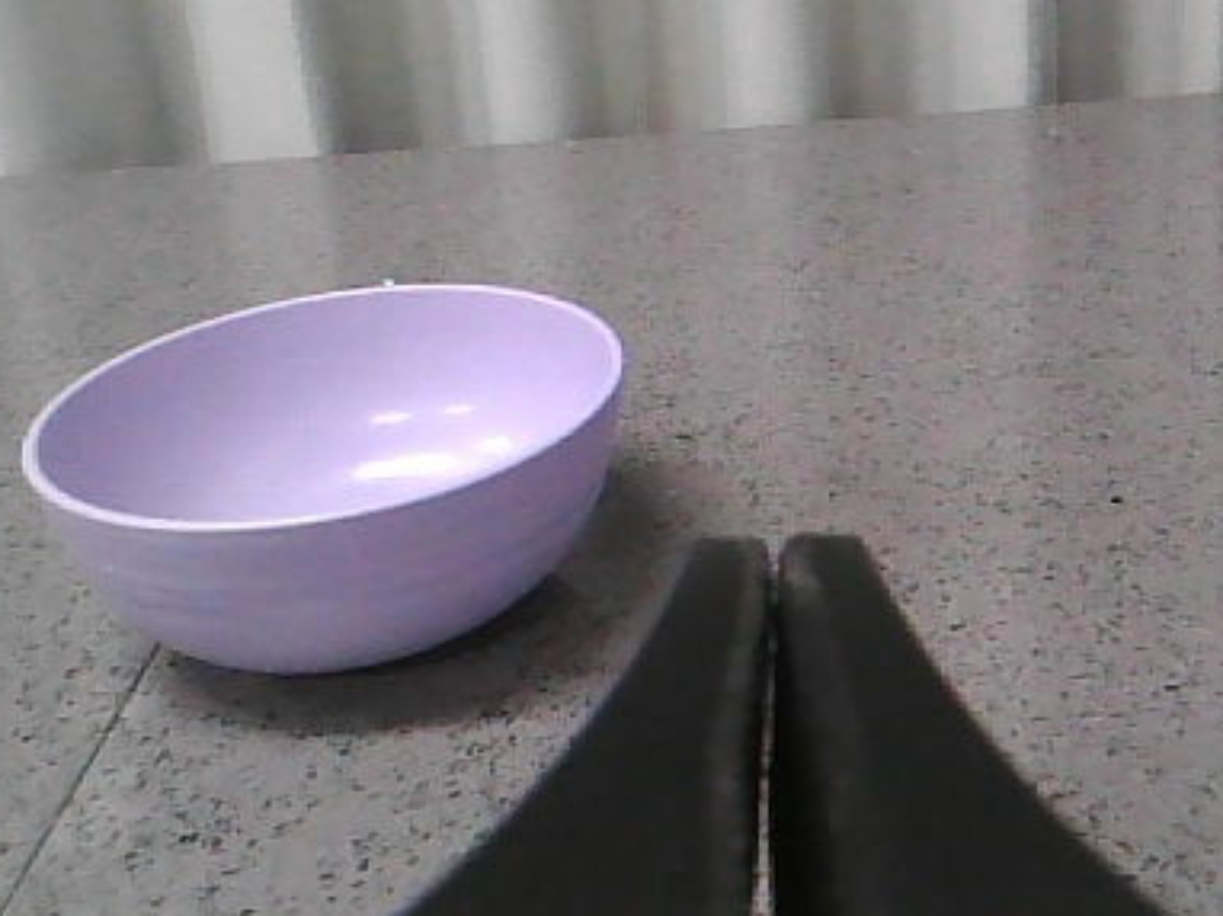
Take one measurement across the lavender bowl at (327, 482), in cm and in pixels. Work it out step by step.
Physical size: about 11.7 cm
Opposite edges: (56, 528), (612, 435)
Apparent size = sqrt((612 - 56)^2 + (528 - 435)^2) = 564 px
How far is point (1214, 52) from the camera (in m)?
0.838
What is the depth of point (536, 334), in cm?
42.0
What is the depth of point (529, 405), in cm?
41.9
